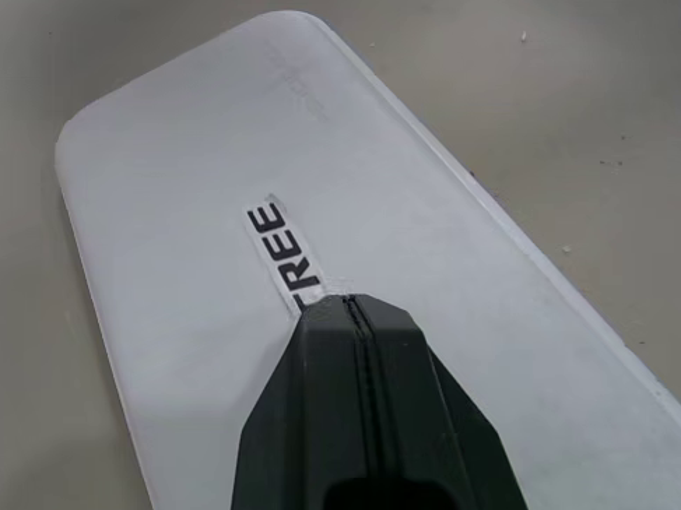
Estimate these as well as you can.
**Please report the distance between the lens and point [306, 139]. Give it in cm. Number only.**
12.9

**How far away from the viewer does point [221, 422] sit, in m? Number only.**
0.097

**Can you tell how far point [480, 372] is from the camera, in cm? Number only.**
9.5

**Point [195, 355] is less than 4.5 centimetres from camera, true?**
Nope.

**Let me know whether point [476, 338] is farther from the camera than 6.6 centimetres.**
Yep.

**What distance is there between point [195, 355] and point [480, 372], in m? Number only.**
0.054

